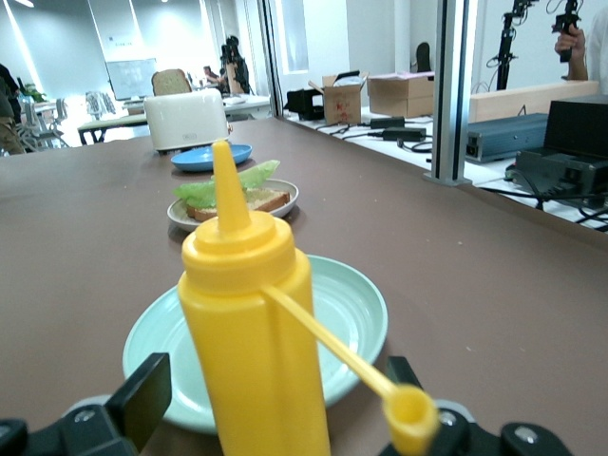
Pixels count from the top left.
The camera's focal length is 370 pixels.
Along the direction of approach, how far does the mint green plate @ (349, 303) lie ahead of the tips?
Around 148 millimeters to go.
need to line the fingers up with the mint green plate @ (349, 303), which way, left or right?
Right, that's it.
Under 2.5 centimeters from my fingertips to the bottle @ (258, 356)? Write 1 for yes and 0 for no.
0
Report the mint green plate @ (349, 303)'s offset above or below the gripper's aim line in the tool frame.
The gripper should go 20 millimeters down.
